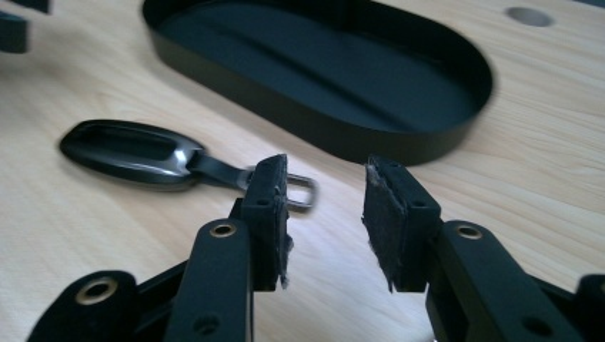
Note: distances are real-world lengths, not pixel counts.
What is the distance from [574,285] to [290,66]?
22.6cm

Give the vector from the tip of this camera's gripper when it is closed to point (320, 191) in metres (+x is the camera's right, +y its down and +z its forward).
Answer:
(0.002, 0.005, 0.065)

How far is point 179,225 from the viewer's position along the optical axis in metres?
0.160

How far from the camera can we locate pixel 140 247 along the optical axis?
0.499ft

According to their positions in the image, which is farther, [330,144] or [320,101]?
[320,101]

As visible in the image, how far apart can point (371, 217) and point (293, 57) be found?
202 mm

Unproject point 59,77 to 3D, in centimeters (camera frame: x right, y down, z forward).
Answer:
(-18.7, -7.2, 23.7)

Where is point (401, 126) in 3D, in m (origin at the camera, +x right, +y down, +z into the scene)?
(0.069, -0.031, 0.213)

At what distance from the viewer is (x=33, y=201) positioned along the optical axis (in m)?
0.166

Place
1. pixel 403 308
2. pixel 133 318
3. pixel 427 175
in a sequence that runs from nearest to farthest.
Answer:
1. pixel 133 318
2. pixel 403 308
3. pixel 427 175

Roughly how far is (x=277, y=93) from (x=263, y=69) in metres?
0.074

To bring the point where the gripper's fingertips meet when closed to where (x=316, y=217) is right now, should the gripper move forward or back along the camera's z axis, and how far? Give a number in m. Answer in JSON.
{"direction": "forward", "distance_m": 0.055}

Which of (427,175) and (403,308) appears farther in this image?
(427,175)

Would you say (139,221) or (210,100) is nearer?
(139,221)

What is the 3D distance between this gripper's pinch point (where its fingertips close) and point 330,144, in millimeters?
80

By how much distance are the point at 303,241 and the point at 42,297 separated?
4.66 inches

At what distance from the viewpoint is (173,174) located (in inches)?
6.53

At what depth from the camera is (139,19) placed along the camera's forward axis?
30.0 cm

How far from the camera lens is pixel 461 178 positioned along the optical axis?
7.39 inches

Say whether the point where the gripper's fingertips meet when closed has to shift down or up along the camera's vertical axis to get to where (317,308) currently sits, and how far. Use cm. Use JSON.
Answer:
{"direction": "down", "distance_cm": 5.5}

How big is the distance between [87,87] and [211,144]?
0.117m

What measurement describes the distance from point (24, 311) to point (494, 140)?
0.274m

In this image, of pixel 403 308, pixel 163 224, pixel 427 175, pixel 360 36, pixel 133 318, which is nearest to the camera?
pixel 133 318

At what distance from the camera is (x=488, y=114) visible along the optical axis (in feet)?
0.750

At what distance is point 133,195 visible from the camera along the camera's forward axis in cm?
17.1

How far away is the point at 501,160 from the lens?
199 mm

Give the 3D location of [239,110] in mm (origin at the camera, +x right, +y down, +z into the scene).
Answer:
(-45, -43, 220)
